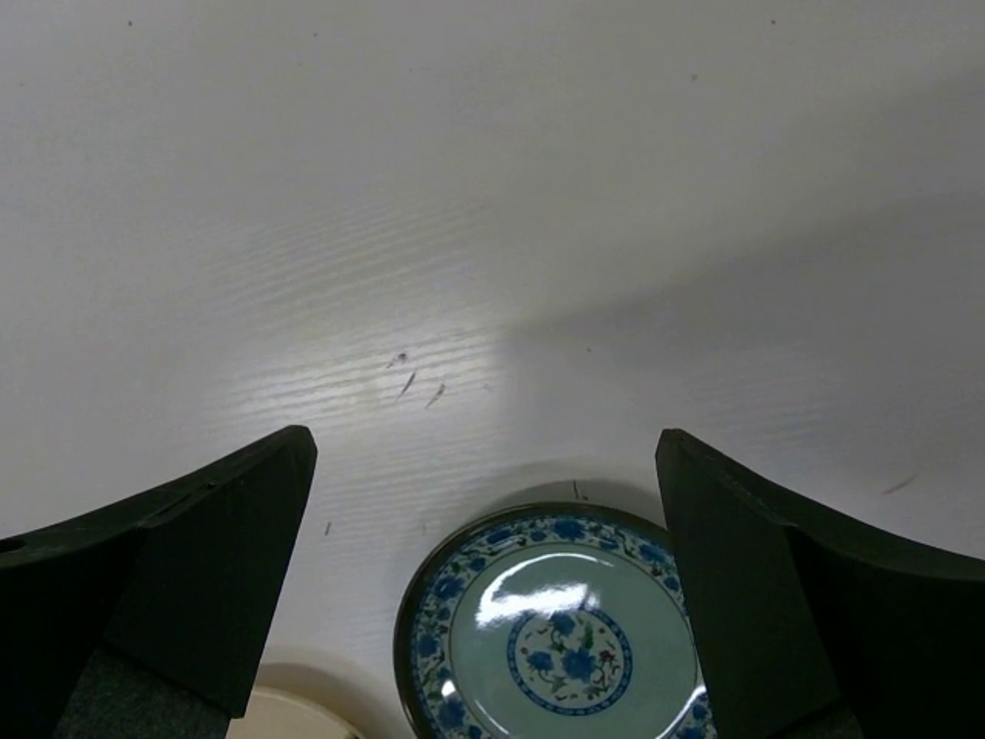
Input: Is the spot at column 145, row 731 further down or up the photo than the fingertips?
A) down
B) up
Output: A) down
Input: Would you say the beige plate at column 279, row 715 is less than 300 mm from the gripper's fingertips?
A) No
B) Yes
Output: B) Yes
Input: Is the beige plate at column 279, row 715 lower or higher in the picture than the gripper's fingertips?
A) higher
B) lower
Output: B) lower
